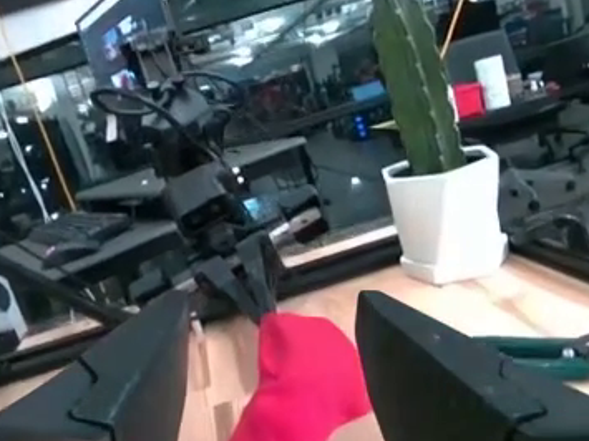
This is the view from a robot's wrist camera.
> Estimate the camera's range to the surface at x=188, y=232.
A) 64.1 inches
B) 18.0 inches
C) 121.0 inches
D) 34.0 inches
B) 18.0 inches
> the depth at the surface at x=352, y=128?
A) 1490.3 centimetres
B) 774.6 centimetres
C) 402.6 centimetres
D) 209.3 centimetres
C) 402.6 centimetres
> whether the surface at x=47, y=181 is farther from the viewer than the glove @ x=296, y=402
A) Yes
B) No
A) Yes
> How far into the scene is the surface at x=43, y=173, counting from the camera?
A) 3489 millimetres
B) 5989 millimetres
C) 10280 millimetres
A) 3489 millimetres
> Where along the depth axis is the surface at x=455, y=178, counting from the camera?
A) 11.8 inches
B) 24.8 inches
B) 24.8 inches
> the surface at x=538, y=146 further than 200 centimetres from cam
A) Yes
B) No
A) Yes
